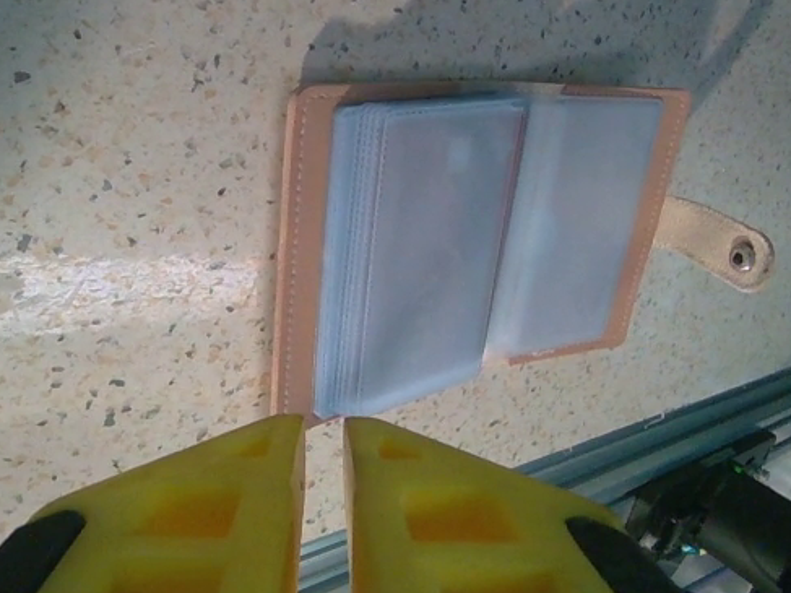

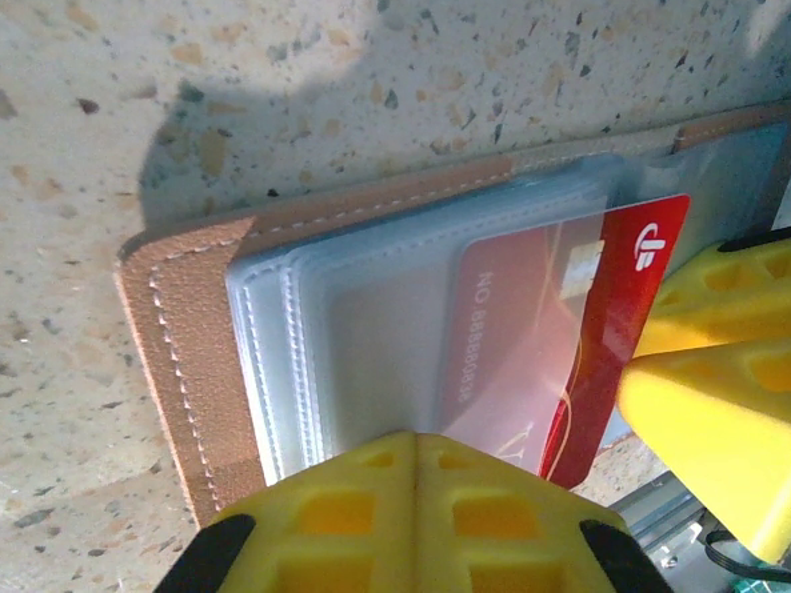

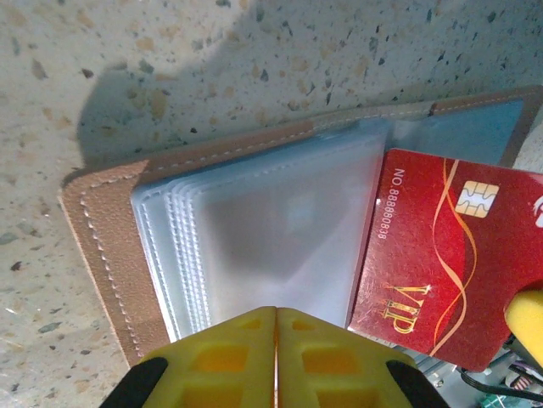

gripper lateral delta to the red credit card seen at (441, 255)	right by 5.3cm
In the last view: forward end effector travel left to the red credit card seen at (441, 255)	2.0cm
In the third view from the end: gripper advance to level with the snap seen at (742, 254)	12.2cm
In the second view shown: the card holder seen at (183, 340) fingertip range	4.7cm
